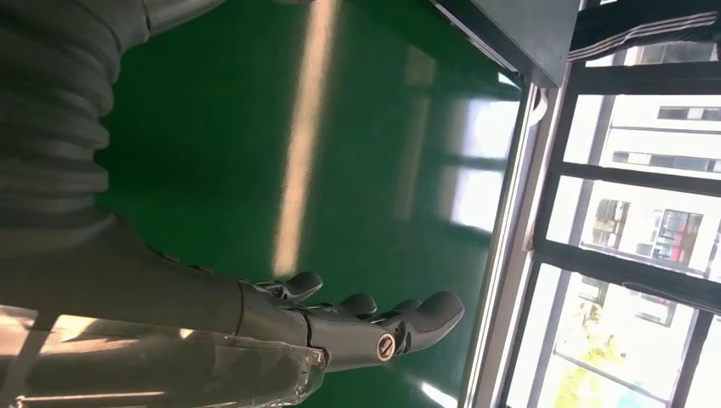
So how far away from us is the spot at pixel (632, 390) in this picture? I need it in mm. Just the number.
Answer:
1990
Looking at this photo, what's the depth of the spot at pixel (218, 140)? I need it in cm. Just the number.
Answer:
29.4
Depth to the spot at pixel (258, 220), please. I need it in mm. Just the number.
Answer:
333
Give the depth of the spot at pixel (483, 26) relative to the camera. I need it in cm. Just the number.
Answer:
43.7
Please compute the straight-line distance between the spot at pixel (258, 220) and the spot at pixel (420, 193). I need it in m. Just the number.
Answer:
0.236
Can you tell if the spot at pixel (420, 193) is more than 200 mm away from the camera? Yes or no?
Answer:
Yes.
